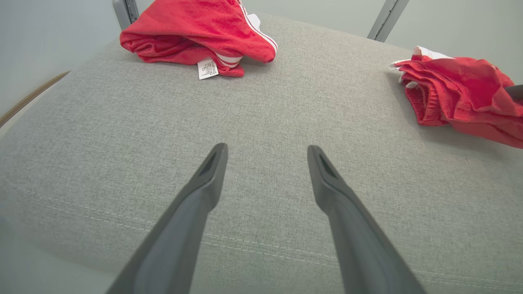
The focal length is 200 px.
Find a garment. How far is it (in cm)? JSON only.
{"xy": [184, 31], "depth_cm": 22.6}
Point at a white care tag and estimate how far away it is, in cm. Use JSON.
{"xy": [207, 68], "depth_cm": 25.9}
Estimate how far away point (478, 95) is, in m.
0.219
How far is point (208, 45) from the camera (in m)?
0.234
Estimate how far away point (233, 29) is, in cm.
24.7
